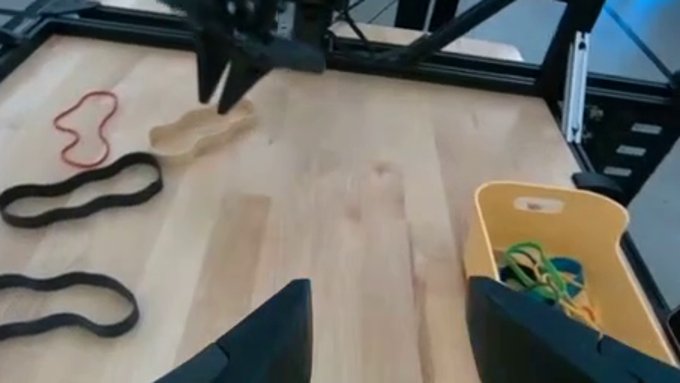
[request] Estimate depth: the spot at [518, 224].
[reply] about 18.0 in
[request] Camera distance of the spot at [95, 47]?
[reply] about 26.4 in
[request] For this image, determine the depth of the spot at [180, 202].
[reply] about 18.7 in
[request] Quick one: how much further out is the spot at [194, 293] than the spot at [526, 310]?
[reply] about 12.3 in
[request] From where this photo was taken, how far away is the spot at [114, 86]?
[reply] about 24.0 in
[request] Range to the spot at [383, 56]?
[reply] about 28.4 in
